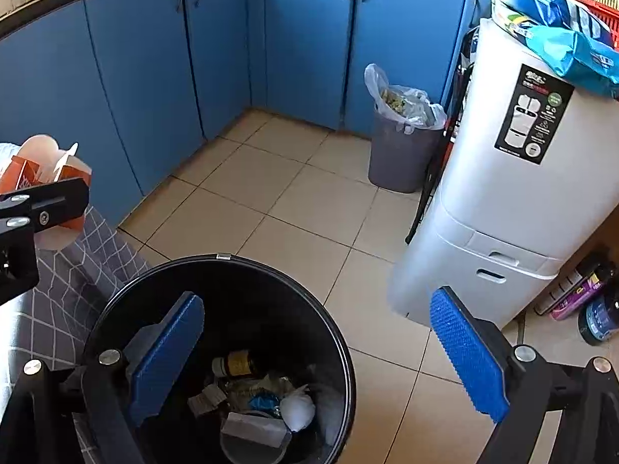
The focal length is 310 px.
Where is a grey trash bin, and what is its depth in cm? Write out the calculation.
Position in the image: (399, 157)
Edges: (371, 147), (427, 163)
Size in the image = sqrt((427 - 371)^2 + (163 - 147)^2) = 58 px
Physical size: about 20.5 cm
Depth = focal length * physical size / size in the image = 310 * 20.5 / 58 = 109.6 cm
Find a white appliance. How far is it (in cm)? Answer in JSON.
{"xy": [544, 157], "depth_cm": 35.5}
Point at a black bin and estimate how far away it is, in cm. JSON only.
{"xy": [256, 306], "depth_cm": 29.4}
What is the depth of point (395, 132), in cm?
94.5
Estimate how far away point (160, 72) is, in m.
0.840
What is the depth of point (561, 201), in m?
0.382
